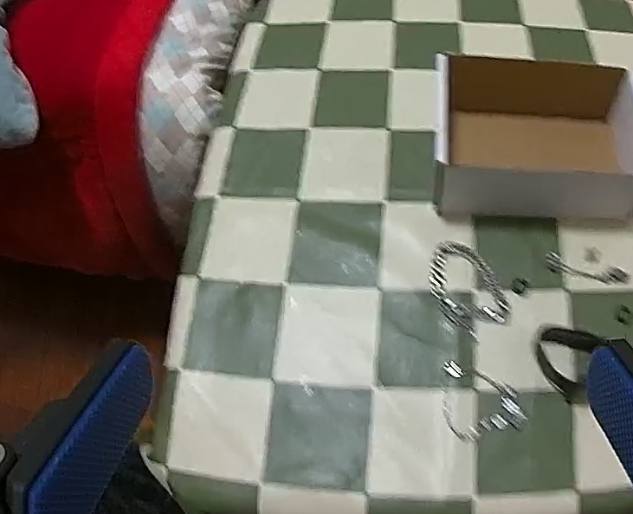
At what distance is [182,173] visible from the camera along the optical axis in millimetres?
548

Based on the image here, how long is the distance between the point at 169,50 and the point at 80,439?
531 millimetres

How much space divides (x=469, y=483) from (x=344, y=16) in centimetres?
48.4

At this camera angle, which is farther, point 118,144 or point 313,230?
point 118,144

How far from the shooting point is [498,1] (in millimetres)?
531

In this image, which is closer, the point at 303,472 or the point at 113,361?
the point at 113,361

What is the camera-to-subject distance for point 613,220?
0.397 meters

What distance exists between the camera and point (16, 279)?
0.968 meters

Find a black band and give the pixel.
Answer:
(562, 358)

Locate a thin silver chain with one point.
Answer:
(484, 405)

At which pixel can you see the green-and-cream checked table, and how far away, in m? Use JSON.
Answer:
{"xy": [327, 224], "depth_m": 0.437}

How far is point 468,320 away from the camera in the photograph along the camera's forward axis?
38.5 centimetres

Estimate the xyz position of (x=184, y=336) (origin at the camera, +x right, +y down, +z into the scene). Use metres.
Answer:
(-0.104, 0.064, 0.411)

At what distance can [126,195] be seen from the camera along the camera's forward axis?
0.566 metres

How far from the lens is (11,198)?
2.035ft

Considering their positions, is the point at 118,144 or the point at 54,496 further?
the point at 118,144

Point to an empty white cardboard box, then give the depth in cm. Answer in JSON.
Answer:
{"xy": [540, 150], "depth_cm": 43.8}

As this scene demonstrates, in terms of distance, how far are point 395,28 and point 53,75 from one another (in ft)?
1.244

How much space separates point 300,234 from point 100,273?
1.378 feet

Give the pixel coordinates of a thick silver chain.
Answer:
[468,287]

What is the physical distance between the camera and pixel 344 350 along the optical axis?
390 millimetres

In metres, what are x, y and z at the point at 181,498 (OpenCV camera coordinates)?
(-0.102, 0.181, 0.357)
